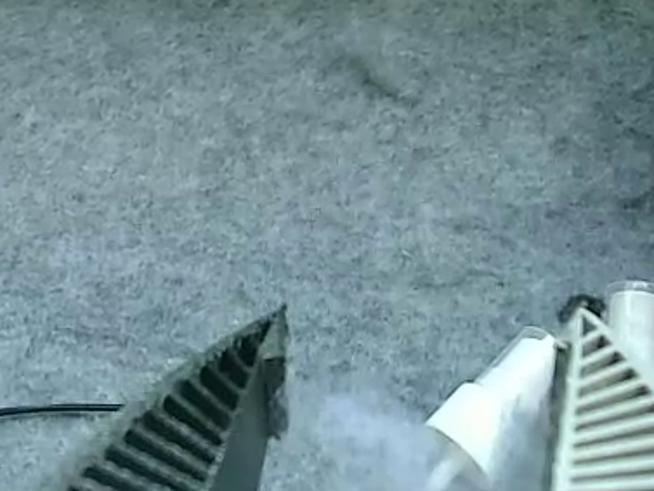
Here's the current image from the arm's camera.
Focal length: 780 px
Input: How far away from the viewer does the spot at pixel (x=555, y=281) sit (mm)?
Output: Roughly 235 mm from the viewpoint.
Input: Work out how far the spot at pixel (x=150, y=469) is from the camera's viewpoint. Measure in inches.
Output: Looks like 3.7 in.
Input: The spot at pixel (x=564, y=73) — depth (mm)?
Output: Somewhere near 267 mm.
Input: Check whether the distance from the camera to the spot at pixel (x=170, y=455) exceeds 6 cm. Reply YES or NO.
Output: YES
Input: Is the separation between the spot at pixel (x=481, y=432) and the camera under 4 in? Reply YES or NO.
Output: NO
